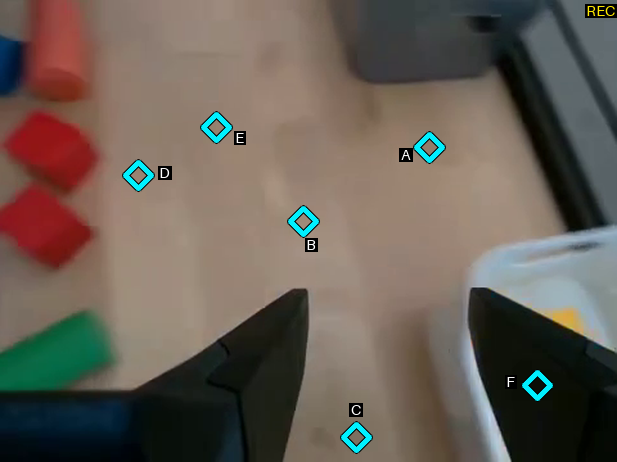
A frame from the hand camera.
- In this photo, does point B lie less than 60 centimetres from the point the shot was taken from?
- yes
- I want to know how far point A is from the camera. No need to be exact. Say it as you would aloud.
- thirty centimetres
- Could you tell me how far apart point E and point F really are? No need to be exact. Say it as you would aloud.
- twenty-six centimetres
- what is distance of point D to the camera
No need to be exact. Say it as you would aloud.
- twenty-seven centimetres
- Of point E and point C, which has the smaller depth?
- point C
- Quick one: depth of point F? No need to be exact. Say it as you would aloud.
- seven centimetres
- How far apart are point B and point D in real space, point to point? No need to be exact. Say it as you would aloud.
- eleven centimetres
